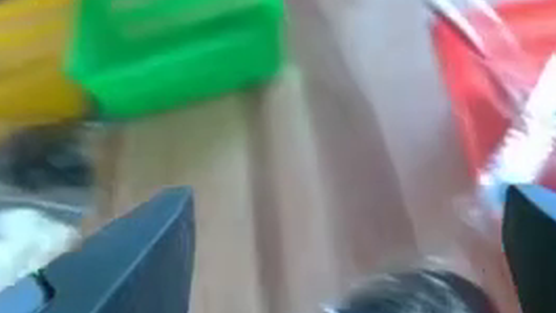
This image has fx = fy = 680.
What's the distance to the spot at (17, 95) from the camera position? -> The depth is 47.3 cm.
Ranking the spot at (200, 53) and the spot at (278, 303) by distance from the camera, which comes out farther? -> I think the spot at (200, 53).
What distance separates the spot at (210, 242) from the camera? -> Looks like 40.2 cm.
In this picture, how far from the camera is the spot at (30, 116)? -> Looks like 48.9 cm.
